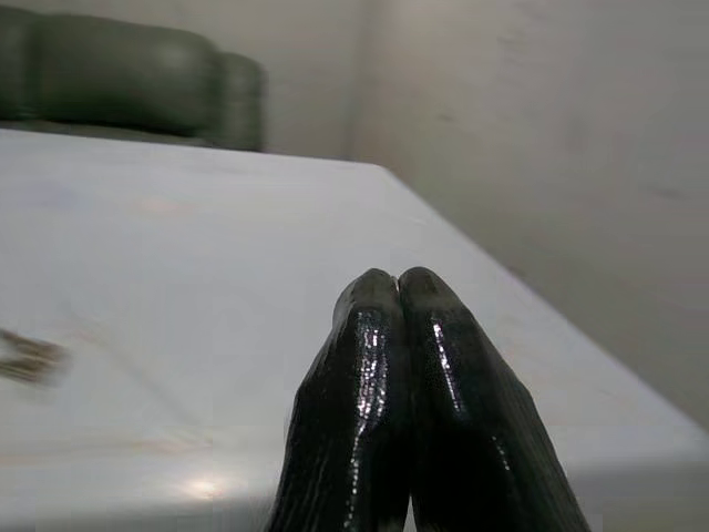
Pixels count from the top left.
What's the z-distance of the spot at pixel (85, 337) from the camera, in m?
0.262 m
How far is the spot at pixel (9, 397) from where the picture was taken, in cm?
21.2 cm
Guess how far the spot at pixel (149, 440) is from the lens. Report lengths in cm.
20.3 cm
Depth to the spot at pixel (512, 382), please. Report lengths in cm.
6.5 cm
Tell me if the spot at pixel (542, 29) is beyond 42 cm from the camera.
Yes
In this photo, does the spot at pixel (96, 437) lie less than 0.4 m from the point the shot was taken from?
Yes
